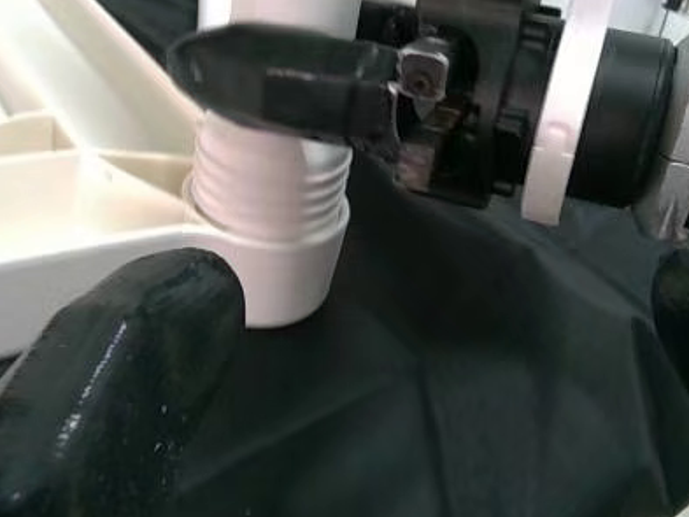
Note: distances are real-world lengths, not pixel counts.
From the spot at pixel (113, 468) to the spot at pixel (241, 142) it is thirteen centimetres.
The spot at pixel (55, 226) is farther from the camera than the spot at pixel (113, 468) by thirteen centimetres.
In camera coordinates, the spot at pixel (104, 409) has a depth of six centimetres.
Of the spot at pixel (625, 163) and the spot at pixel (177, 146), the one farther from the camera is the spot at pixel (177, 146).
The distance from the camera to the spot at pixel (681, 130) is fifteen centimetres.
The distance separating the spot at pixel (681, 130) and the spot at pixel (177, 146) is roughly fifteen centimetres.
